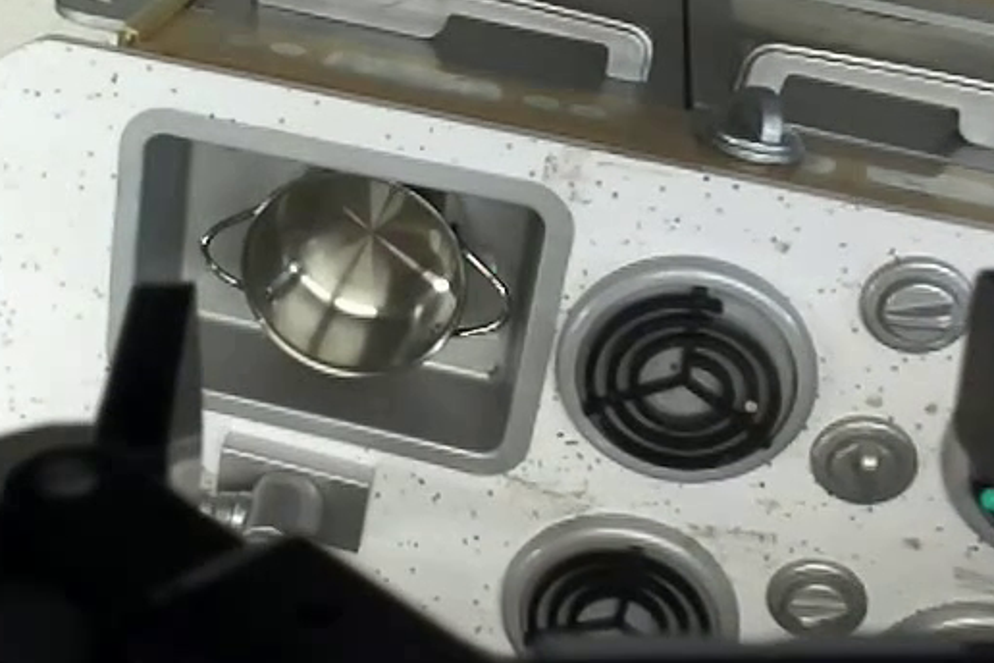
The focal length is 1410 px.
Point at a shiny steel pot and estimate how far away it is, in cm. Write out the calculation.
Position in the image: (353, 270)
Endpoints: (284, 185), (422, 361)
Span in the image = √((422 − 284)² + (361 − 185)²) = 224 px
Real span ≈ 13.3 cm
Depth = focal length × real span / span in the image = 1410 × 13.3 / 224 = 83.7 cm
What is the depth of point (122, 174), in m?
0.809
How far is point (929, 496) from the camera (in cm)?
75.8
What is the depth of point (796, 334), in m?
0.737
